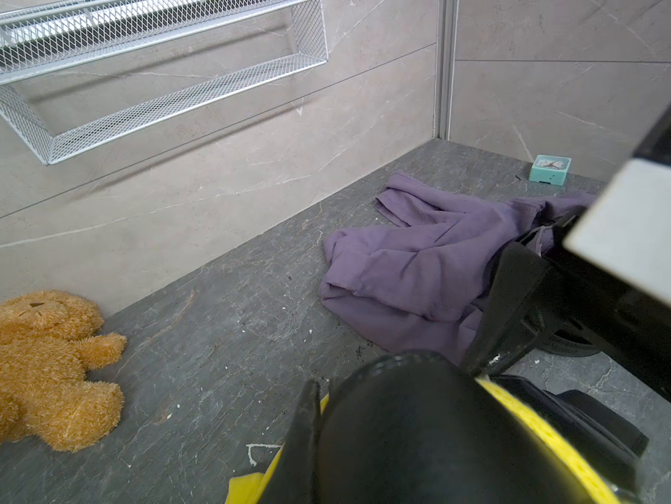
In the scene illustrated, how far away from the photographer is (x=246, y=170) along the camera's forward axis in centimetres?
58.9

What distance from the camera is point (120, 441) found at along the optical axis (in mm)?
369

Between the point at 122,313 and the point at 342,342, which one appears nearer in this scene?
the point at 342,342

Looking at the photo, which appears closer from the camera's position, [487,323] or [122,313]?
[487,323]

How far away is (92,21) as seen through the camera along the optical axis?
13.68 inches

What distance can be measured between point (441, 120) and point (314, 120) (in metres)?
0.436

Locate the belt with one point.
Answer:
(427, 427)

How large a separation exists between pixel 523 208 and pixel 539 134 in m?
0.359

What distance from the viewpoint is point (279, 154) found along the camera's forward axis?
61.4 cm

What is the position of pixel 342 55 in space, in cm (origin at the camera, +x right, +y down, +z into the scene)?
(1.5, -40.6, 60.6)

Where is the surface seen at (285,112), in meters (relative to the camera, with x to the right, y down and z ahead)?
(-0.108, -0.278, 0.586)

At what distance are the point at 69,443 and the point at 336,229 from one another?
491 millimetres

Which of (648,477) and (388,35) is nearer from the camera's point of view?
(648,477)

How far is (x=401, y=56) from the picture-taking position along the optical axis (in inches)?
27.29

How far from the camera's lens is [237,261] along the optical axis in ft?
1.938

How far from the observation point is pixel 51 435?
32.4 cm

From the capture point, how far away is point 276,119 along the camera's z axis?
1.907ft

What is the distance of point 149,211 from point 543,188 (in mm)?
783
